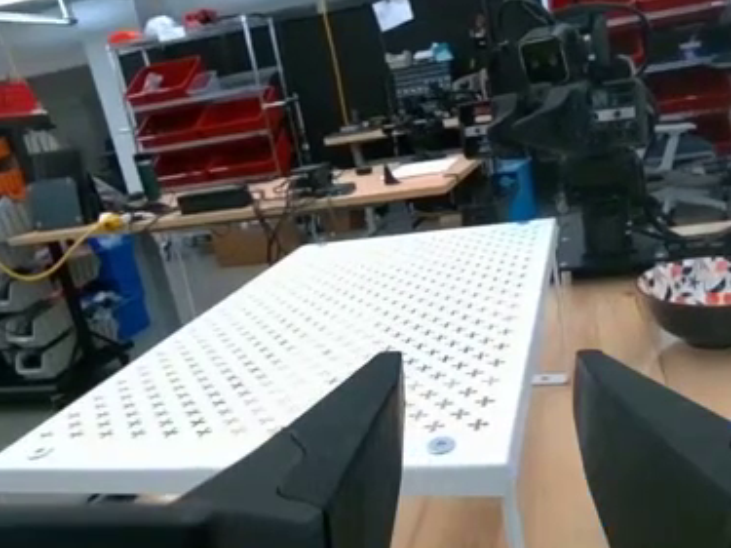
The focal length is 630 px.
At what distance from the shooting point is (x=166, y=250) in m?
3.268

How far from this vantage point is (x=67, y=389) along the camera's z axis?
9.864 ft

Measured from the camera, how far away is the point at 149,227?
230.5 centimetres

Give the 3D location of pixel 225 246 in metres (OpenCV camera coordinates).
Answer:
(-0.871, -0.173, 4.105)

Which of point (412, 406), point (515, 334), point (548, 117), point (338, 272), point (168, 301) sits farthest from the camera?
point (168, 301)

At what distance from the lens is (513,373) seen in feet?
0.810

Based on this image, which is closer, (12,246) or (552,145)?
(552,145)

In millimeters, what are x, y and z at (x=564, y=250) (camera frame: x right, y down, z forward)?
(243, -29, 747)

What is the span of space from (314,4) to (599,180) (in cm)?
397.4

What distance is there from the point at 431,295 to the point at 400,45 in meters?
3.819

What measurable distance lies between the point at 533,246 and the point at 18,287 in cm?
278.6

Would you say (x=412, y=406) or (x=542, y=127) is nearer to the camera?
(x=412, y=406)

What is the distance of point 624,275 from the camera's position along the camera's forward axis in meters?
0.699

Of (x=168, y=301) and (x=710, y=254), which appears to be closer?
(x=710, y=254)

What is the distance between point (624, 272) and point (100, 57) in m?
4.561

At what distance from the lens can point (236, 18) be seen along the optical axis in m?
4.162

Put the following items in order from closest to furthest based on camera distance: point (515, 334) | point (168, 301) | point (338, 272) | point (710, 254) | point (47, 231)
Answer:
point (515, 334) → point (338, 272) → point (710, 254) → point (47, 231) → point (168, 301)

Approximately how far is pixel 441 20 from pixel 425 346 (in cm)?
389.1

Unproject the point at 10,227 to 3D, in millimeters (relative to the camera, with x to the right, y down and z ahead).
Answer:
(-1370, -182, 2609)

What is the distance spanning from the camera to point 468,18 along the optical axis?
12.385 ft

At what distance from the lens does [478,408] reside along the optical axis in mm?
228

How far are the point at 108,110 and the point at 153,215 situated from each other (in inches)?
96.13

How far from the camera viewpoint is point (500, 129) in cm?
52.7
